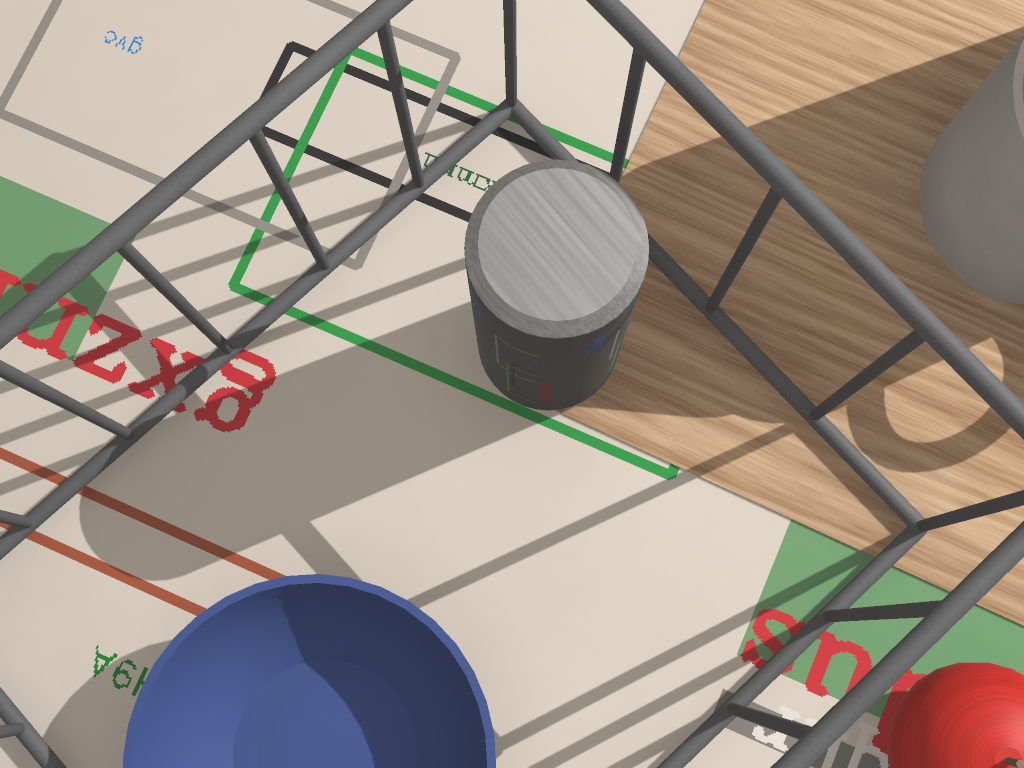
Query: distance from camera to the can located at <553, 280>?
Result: 38.6 cm
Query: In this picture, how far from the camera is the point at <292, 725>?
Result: 49.1 cm
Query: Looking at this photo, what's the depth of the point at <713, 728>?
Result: 48.6 cm
